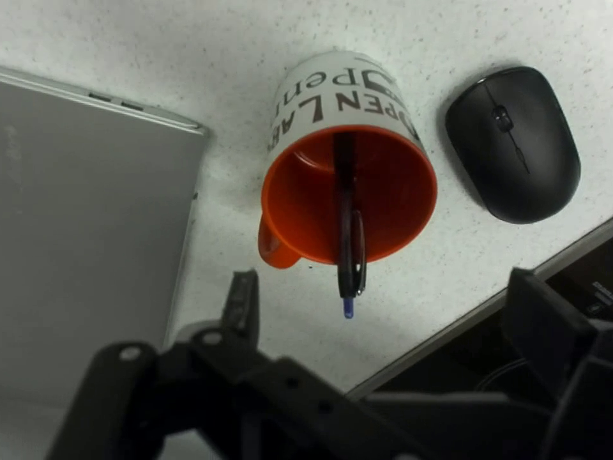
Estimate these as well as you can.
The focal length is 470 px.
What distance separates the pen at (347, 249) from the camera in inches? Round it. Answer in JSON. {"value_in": 10}
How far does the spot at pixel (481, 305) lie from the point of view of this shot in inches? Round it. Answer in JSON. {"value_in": 16}
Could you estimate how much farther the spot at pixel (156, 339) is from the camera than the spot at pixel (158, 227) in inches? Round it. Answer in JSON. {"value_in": 3}
